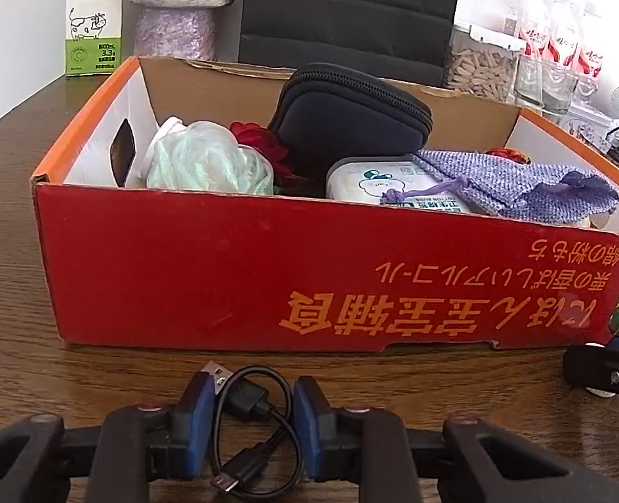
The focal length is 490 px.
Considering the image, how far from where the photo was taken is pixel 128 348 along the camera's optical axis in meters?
0.183

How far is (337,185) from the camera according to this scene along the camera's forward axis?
0.733 feet

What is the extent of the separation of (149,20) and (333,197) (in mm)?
438

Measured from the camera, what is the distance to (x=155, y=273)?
0.524 ft

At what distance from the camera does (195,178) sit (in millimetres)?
214

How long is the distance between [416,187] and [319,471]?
14.6 cm

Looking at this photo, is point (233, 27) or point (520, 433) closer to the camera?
point (520, 433)

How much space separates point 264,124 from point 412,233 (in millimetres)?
233

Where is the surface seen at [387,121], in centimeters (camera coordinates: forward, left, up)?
(22.2, -3.7, 6.0)

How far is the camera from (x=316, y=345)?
19.2 centimetres

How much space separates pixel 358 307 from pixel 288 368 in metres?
0.037

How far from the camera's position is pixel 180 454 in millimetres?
92

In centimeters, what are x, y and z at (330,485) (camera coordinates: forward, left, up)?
(14.8, -0.8, -7.6)

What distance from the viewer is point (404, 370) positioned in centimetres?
19.9

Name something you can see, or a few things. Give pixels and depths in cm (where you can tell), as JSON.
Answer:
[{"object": "purple knit bag", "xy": [509, 187], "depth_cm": 19.5}, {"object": "coiled black USB cable", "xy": [253, 433]}, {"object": "green mesh ball", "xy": [207, 164]}, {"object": "dark pouch", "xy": [351, 111], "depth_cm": 21.8}, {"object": "red cardboard box", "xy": [259, 275], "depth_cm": 16.7}]

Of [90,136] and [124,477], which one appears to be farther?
[90,136]

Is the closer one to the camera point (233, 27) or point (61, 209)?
point (61, 209)

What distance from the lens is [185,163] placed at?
216 millimetres
